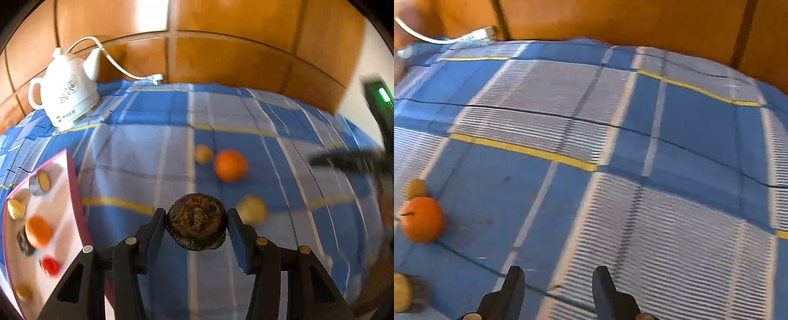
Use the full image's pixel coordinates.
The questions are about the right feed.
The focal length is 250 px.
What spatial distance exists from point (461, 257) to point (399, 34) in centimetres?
57.3

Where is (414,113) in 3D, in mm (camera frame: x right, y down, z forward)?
(-238, -78, 273)

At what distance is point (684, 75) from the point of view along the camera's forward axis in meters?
0.295

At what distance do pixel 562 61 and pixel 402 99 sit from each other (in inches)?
9.94

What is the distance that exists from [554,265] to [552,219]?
36mm

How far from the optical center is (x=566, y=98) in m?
0.265

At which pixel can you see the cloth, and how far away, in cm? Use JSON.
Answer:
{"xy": [683, 208], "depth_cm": 18.7}

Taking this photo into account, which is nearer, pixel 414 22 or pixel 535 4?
pixel 535 4

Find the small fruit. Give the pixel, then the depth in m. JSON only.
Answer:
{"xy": [417, 188], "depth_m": 0.184}

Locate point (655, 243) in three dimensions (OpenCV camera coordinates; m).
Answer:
(0.050, 0.060, 0.171)

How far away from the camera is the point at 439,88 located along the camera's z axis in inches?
11.87

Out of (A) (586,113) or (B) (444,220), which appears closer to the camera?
(B) (444,220)

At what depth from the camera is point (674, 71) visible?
0.298m

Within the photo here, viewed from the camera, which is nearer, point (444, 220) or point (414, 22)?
point (444, 220)

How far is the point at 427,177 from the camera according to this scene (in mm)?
212

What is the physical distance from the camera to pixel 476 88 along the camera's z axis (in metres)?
0.292

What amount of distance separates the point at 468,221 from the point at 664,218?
0.162m

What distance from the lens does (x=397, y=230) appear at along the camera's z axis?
0.175 m

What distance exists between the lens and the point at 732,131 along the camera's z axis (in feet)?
0.788
